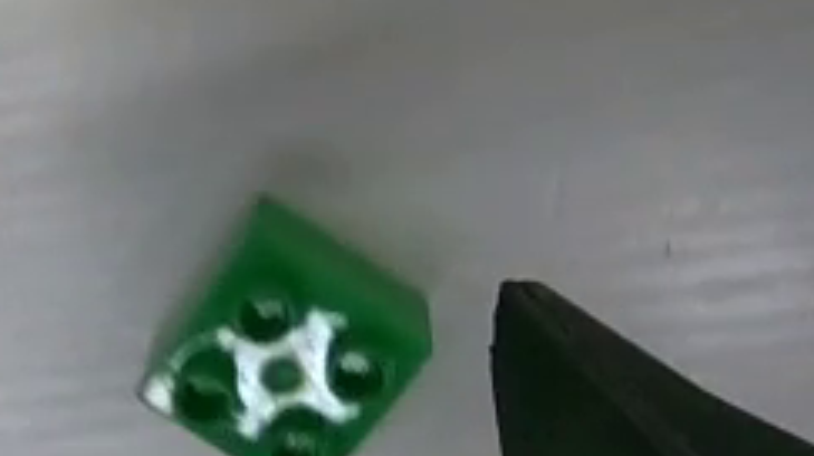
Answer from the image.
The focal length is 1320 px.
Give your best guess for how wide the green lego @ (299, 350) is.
32 mm.

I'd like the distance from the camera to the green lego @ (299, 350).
188 mm.

